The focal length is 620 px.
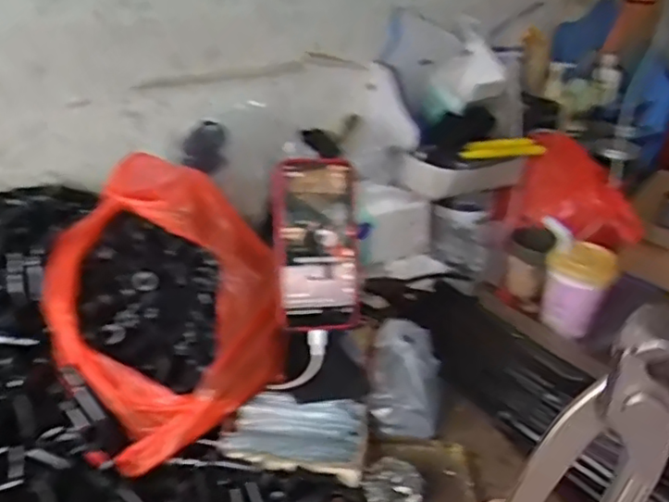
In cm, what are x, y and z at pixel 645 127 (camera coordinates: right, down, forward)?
(65.2, -25.9, 131.9)

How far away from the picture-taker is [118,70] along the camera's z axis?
2.648 ft

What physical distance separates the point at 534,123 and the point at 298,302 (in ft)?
2.17

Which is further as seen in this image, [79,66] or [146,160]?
[79,66]

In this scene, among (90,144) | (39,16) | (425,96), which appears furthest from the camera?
(425,96)

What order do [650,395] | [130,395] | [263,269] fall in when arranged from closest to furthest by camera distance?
1. [650,395]
2. [130,395]
3. [263,269]

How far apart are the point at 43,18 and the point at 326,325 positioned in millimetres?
502

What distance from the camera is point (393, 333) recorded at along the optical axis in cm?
64.5

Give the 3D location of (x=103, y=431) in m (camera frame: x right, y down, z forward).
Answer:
(-0.198, 0.154, 0.525)

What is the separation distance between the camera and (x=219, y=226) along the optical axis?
2.025 feet

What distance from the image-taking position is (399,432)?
24.53 inches

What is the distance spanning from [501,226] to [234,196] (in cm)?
40.1

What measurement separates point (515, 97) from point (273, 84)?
41.3 cm

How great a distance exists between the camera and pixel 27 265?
616 millimetres

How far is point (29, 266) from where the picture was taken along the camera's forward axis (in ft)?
2.02

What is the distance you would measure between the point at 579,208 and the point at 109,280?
69.0 centimetres

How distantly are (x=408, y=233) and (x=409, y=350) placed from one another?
299 millimetres

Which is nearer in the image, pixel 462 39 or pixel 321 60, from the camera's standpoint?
pixel 321 60

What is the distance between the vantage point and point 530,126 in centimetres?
107.2

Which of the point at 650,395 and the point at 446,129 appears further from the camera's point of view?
the point at 446,129

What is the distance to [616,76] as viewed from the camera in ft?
4.03

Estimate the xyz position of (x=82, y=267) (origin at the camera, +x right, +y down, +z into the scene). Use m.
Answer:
(-0.252, 0.016, 0.614)

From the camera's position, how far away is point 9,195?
0.75 m
